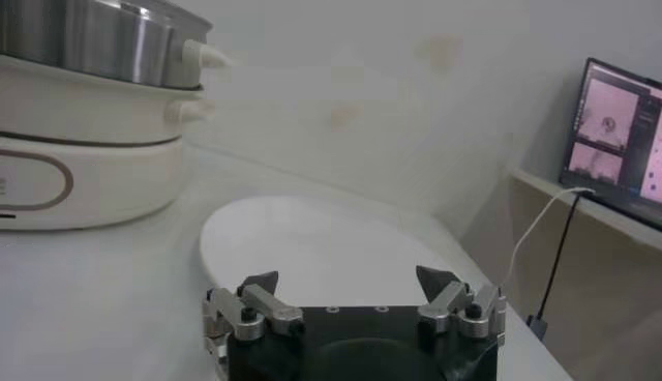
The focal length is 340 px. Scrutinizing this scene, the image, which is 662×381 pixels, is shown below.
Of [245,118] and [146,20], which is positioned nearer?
[146,20]

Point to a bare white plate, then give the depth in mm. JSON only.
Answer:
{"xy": [311, 242], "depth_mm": 445}

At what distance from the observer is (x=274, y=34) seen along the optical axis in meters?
0.651

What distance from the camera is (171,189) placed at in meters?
0.413

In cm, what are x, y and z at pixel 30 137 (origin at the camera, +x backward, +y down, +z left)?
(-27.2, -4.8, 24.4)

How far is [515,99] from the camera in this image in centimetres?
71.5

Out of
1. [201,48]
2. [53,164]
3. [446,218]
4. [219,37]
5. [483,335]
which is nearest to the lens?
[483,335]

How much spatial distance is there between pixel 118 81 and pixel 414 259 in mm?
400

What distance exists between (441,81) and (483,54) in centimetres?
9.8

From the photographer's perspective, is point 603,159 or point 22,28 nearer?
point 22,28

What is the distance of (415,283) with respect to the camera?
1.408 feet

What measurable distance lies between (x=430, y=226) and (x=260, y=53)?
48.0 cm

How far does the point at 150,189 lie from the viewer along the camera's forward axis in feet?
1.214

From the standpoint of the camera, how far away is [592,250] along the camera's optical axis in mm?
794

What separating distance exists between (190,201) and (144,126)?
153 mm

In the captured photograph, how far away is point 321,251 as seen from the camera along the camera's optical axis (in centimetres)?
43.6

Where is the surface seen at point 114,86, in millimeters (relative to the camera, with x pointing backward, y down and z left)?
(-288, -94, 187)

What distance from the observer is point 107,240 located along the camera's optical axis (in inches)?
12.99
